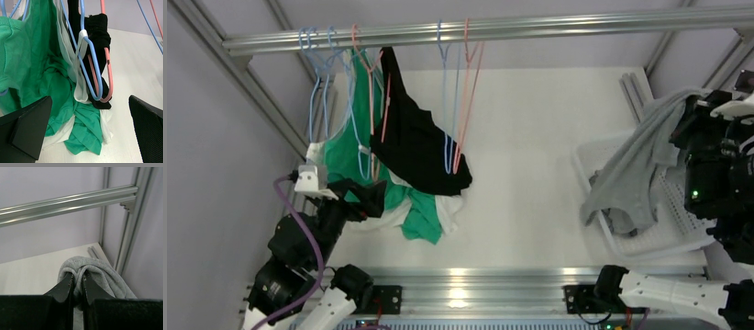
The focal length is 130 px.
If you want to line up with the thin white garment near <79, 92>, is it a left or a right move? Tell me briefly. -> Going by the photo, left.
How far past the fingertips, in the pointing direction, is the thin white garment near <79, 92>? I need it in millimetres. Tell me briefly. -> That'd be 85 mm.
